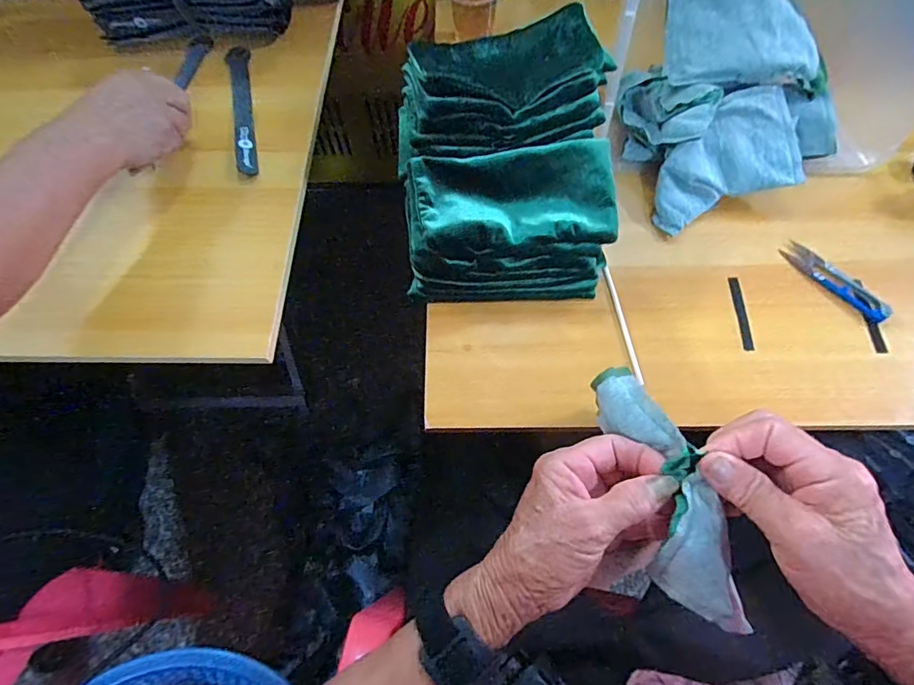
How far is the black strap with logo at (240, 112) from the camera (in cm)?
52.0
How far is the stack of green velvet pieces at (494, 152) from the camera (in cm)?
45.6
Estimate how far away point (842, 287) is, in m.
0.450
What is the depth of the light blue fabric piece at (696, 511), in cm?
30.3
